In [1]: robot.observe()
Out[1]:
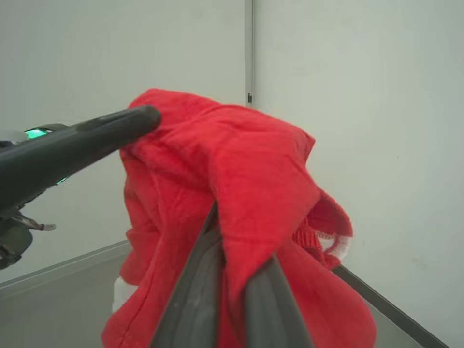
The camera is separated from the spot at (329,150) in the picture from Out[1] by 665mm.
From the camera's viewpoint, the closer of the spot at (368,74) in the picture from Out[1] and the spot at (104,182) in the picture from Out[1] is the spot at (368,74) in the picture from Out[1].
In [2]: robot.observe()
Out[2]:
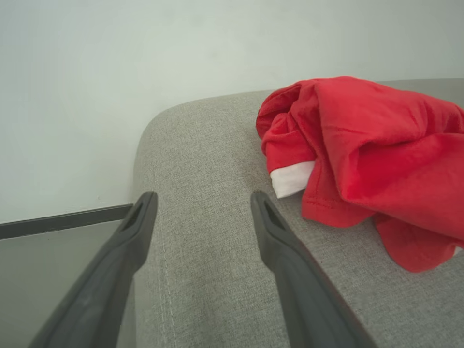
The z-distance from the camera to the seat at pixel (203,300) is 143mm.
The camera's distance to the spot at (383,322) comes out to 121mm.
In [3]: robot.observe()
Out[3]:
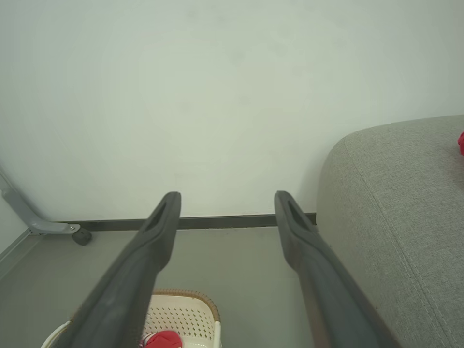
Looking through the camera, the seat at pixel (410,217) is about 247mm away.
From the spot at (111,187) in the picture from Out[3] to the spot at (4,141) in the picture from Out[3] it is 344mm.
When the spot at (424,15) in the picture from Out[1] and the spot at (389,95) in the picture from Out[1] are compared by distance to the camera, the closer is the spot at (424,15) in the picture from Out[1].
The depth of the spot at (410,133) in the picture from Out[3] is 372mm.
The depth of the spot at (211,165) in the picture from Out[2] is 232mm.
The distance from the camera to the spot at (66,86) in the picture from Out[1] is 615mm.
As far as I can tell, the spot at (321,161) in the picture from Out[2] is 156mm from the camera.
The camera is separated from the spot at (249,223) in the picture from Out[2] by 177mm.
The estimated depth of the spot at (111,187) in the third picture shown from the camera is 740mm.
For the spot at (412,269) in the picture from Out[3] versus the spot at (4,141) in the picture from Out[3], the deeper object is the spot at (4,141) in the picture from Out[3].
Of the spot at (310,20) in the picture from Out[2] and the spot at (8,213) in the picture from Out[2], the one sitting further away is the spot at (8,213) in the picture from Out[2].
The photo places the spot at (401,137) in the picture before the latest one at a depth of 128mm.
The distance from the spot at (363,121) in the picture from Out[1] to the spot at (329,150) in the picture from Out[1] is 130mm.
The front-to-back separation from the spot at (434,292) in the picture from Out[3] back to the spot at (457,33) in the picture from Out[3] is 211mm.
